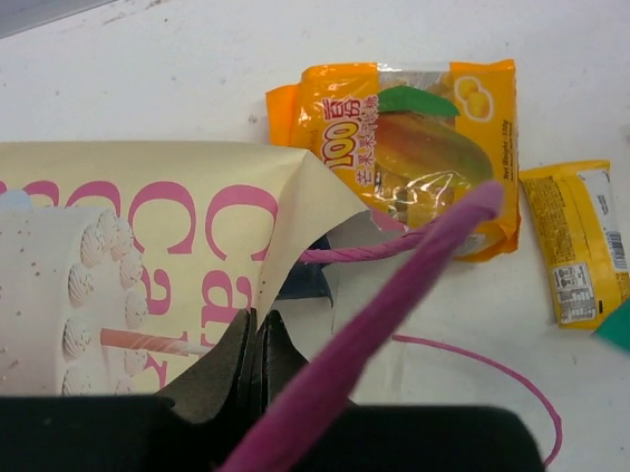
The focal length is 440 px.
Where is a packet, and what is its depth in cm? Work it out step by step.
Position in the image: (569, 195)
Endpoints: (563, 163), (593, 329)
Apparent span = sqrt((593 - 563)^2 + (329 - 163)^2) = 169 px
Real span: about 13.2 cm
Depth = focal length * real span / apparent span = 440 * 13.2 / 169 = 34.4 cm
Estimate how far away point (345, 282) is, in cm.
32.3
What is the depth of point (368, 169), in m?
0.28
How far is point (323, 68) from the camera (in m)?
0.31
